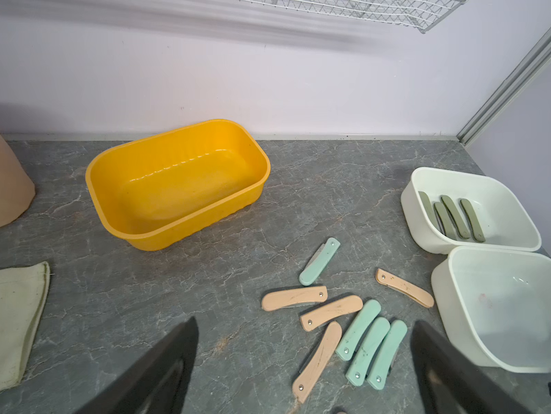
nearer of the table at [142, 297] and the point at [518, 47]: The table at [142, 297].
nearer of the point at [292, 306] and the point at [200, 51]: The point at [292, 306].
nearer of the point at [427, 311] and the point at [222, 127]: The point at [427, 311].
